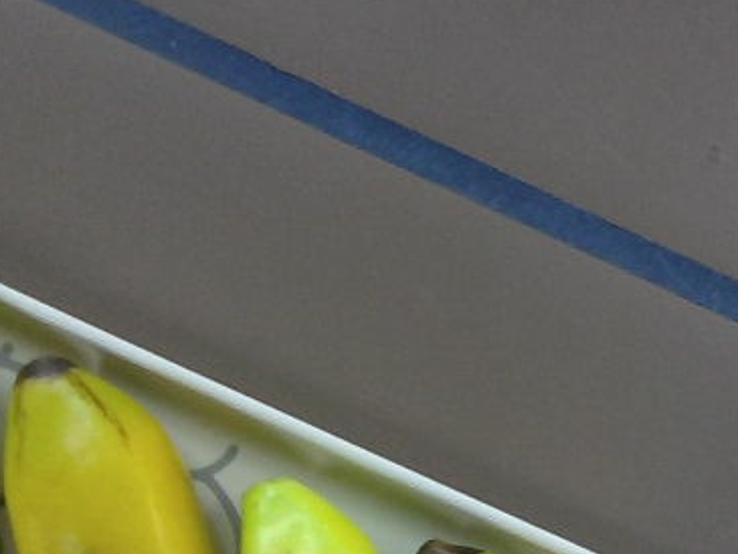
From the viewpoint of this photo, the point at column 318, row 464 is 8.5 in away.
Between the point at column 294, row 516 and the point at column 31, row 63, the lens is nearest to the point at column 294, row 516.
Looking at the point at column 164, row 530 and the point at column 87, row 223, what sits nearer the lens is the point at column 164, row 530.
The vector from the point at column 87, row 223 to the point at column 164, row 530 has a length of 3.1 in.
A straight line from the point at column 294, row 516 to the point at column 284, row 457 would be 1.0 in long.
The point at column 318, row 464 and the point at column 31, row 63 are 4.6 in apart.
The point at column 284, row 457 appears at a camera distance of 8.6 in.
